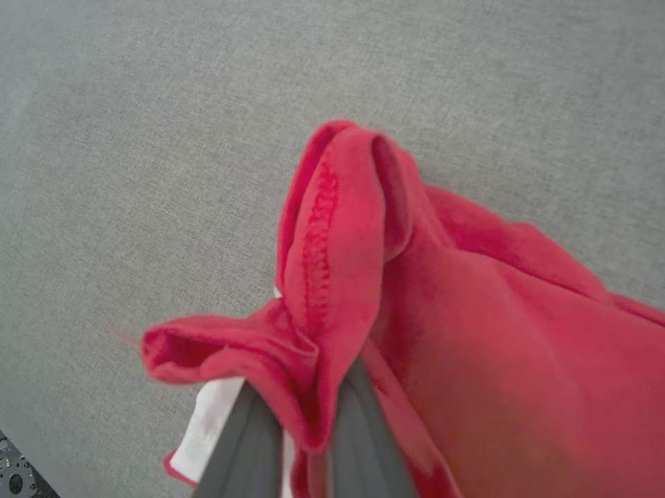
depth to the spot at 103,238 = 19.3 centimeters.
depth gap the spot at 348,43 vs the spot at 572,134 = 3.4 centimeters.
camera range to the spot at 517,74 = 17.6 centimeters.
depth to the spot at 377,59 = 19.0 centimeters.
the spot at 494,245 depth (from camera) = 15.1 centimeters.
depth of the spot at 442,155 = 16.9 centimeters.
